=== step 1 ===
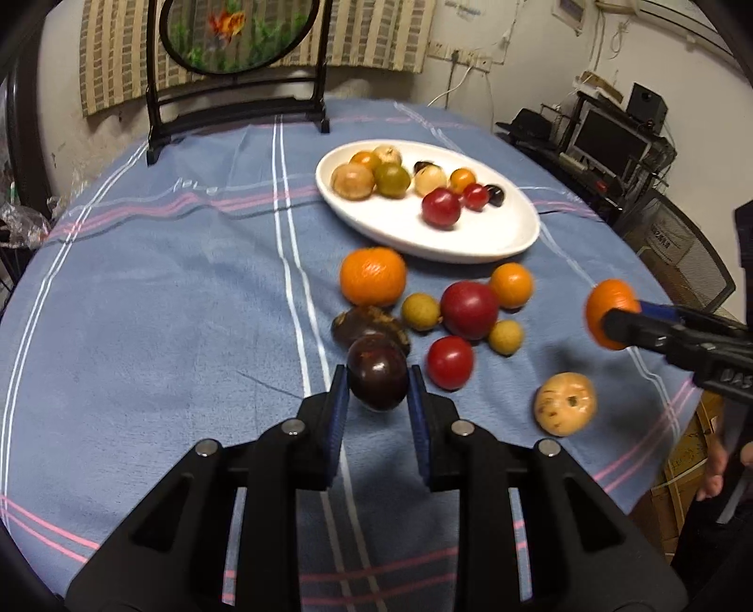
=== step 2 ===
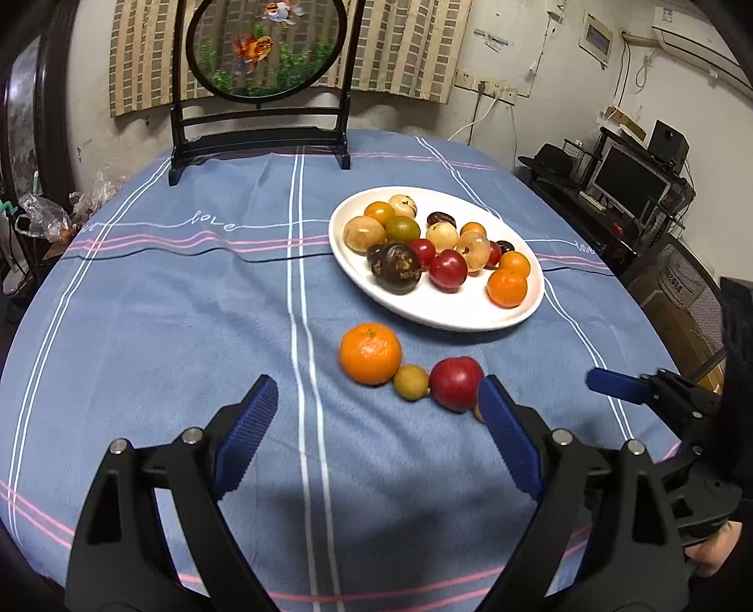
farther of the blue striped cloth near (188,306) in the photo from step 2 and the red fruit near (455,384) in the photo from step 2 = the blue striped cloth
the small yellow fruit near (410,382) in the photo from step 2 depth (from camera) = 197 millimetres
